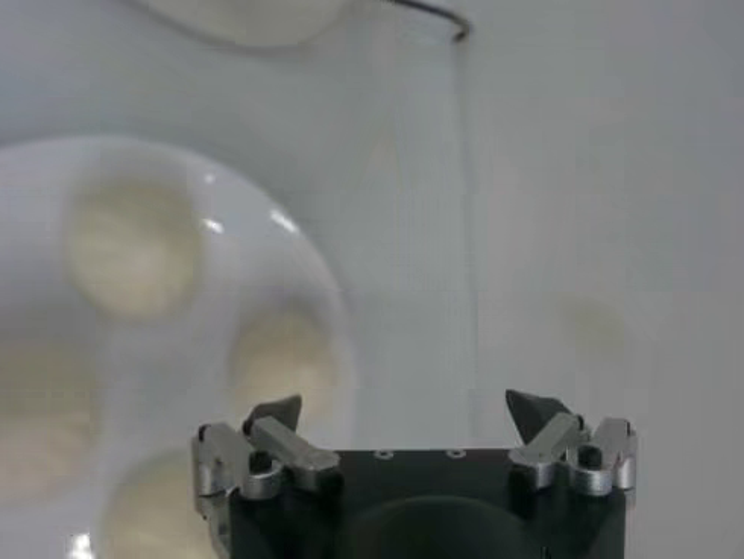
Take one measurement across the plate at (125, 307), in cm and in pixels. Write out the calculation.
True size ≈ 21.4 cm
Endpoints: (125, 138), (125, 474)
Apparent size = 474 − 138 = 336 px
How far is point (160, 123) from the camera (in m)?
0.36
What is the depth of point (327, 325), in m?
0.42
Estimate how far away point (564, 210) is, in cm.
51.3
